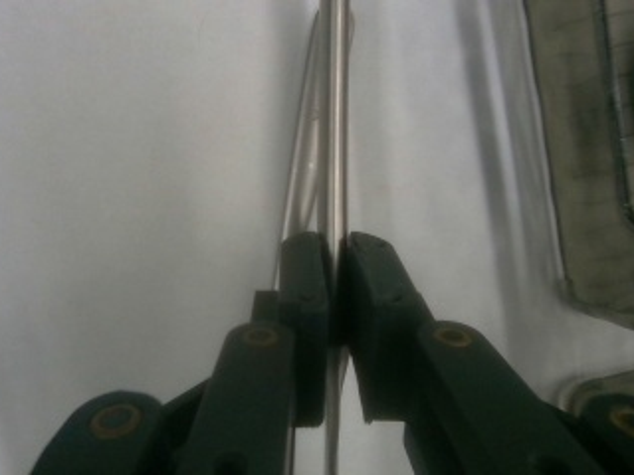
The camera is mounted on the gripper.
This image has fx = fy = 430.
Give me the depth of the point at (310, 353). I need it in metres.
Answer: 0.066 metres
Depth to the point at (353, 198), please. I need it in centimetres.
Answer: 14.4 centimetres
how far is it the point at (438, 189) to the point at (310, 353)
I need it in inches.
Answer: 3.9 inches
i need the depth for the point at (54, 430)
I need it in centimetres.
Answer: 13.7 centimetres
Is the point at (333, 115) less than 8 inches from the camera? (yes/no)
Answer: yes
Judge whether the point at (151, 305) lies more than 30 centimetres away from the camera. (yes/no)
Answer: no
